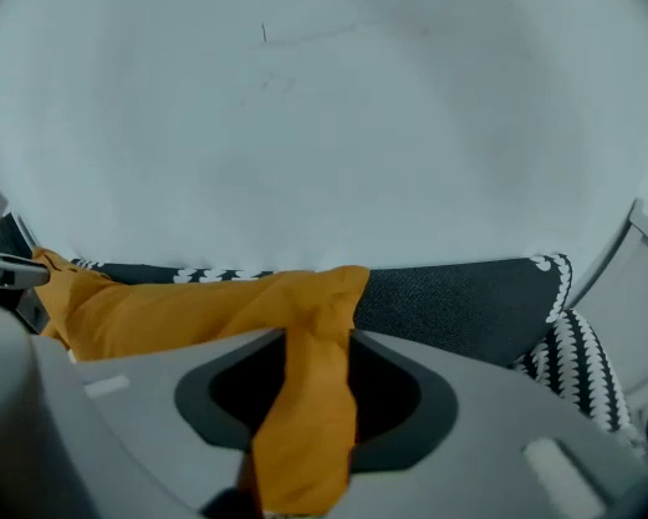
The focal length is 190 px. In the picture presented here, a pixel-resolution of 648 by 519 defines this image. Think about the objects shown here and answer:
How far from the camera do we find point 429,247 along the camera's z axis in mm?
253

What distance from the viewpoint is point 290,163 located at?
188 mm

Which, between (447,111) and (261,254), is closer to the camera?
(447,111)

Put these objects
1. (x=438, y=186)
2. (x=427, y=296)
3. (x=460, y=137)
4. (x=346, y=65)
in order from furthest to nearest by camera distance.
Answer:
(x=427, y=296) → (x=438, y=186) → (x=460, y=137) → (x=346, y=65)

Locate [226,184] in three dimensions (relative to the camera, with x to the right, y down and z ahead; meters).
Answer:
(-0.122, -0.092, 0.207)

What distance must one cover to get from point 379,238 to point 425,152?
122 mm

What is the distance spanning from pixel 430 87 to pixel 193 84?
0.248 metres

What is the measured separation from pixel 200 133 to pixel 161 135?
6.4 cm

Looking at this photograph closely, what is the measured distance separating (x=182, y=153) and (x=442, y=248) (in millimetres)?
379

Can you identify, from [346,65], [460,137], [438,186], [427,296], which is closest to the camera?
[346,65]

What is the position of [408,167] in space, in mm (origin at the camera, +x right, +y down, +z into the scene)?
(95, -100, 183)

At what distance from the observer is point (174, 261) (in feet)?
1.015

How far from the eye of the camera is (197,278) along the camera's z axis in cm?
28.6

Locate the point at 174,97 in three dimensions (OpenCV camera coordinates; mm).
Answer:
(-170, -179, 130)

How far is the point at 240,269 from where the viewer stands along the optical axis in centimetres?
30.2

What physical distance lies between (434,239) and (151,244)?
0.494 metres

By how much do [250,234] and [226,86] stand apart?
0.188 m

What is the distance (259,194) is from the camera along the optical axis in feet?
0.706

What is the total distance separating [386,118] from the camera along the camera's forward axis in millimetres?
151

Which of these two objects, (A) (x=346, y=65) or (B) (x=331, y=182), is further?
(B) (x=331, y=182)

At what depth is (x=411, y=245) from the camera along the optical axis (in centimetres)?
25.4

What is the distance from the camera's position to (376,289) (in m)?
0.269
